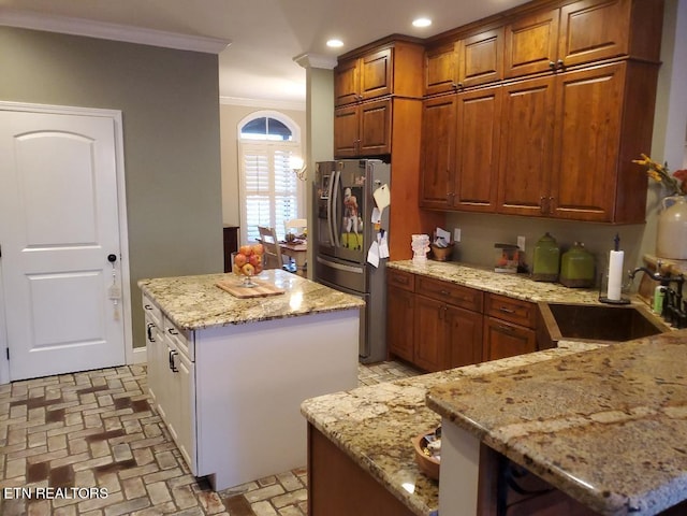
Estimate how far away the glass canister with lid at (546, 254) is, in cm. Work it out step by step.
Edges: (547, 232), (545, 281)
Physical size ≈ 32.4 cm
Size in pixels = sqrt((547 - 545)^2 + (281 - 232)^2) = 49 px
Focal length ≈ 520 px
Depth = focal length * physical size / size in pixels = 520 * 32.4 / 49 = 343.8 cm
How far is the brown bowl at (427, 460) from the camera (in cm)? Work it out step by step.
Edges: (413, 439), (438, 481)
Physical size ≈ 10.4 cm
Size in pixels = sqrt((438 - 413)^2 + (481 - 439)^2) = 49 px
Depth = focal length * physical size / size in pixels = 520 * 10.4 / 49 = 110.4 cm
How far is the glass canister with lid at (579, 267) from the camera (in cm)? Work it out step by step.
Edges: (577, 242), (577, 287)
Physical size ≈ 28.6 cm
Size in pixels = 287 - 242 = 45 px
Depth = focal length * physical size / size in pixels = 520 * 28.6 / 45 = 330.5 cm
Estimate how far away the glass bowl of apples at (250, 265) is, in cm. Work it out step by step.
Edges: (248, 244), (248, 286)
Physical size ≈ 24.1 cm
Size in pixels = 286 - 244 = 42 px
Depth = focal length * physical size / size in pixels = 520 * 24.1 / 42 = 298.4 cm
